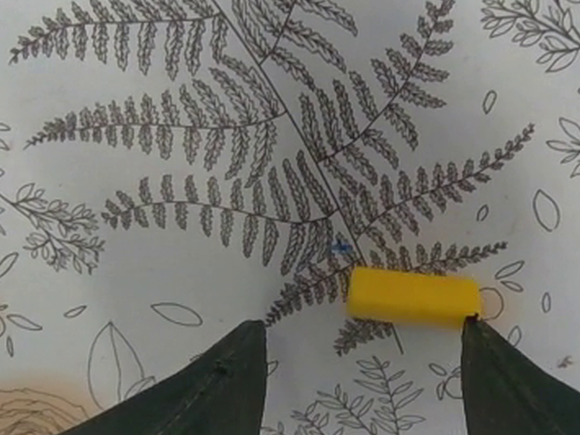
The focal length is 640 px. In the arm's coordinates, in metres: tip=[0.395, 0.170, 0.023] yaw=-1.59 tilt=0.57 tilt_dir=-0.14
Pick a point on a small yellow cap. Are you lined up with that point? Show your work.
Small yellow cap: pixel (389, 296)
Where the gripper would land: (362, 321)
Error right in the image ≈ 0.006 m
Error up in the image ≈ 0.008 m
Image right, in the arm's axes = (cos(yaw), sin(yaw)) = (cos(-1.59), sin(-1.59)) = (-0.019, -1.000)
Image up, in the arm's axes = (-sin(yaw), cos(yaw)) = (1.000, -0.019)
Move = error right · image right + error up · image up = 0.006 · (-0.019, -1.000) + 0.008 · (1.000, -0.019) = (0.008, -0.006) m
Target = tip + move = (0.395, 0.170) + (0.008, -0.006) = (0.403, 0.164) m
Length of the move = √(0.008² + (-0.006)²) = 0.010 m
Lined up (within 0.02 m)? 0.010 < 0.02, so yes
